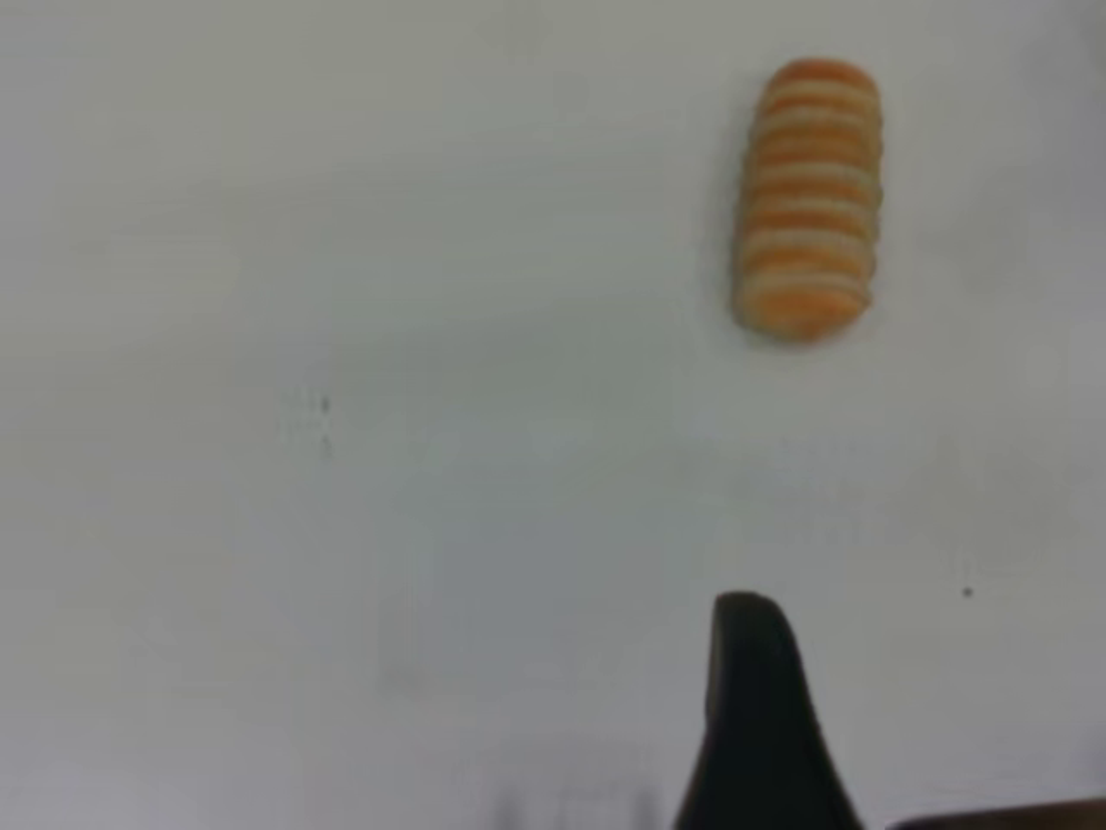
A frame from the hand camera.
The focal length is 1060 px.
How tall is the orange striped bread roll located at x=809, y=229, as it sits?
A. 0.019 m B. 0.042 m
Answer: B. 0.042 m
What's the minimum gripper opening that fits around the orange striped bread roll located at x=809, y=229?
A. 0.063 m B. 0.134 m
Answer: A. 0.063 m
